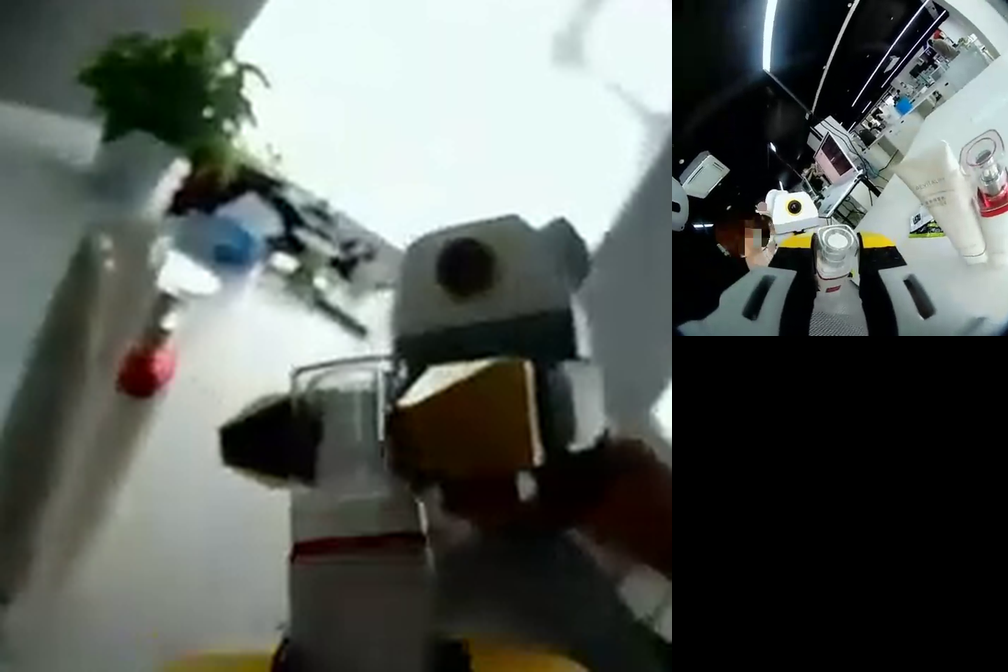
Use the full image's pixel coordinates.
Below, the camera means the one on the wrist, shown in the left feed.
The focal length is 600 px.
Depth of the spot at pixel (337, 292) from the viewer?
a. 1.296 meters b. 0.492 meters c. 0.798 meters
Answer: a
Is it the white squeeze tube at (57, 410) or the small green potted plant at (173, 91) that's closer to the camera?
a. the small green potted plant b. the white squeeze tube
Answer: b
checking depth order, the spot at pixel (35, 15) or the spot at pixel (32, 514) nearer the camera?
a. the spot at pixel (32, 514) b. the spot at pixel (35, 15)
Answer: a
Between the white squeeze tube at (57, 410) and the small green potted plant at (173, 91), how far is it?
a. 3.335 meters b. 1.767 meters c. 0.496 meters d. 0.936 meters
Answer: d
